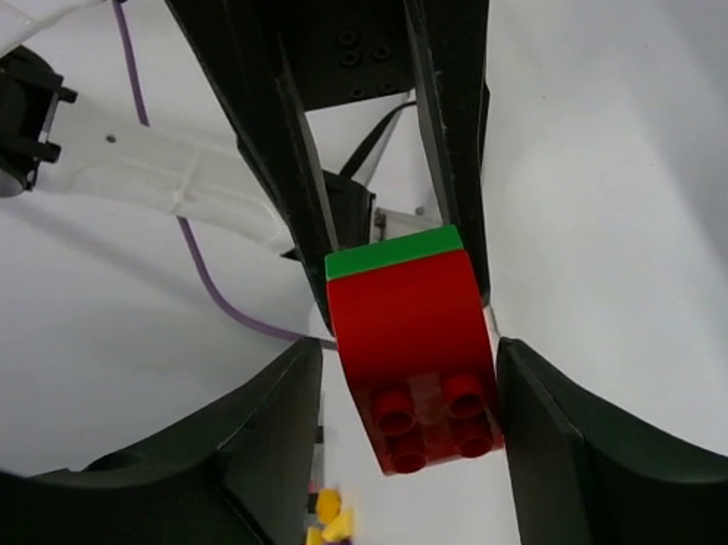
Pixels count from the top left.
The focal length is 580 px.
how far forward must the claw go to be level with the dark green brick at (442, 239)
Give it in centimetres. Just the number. 1.0
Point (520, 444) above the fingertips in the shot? no
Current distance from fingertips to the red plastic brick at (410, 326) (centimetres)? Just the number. 2.9
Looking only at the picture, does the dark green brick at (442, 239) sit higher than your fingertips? yes
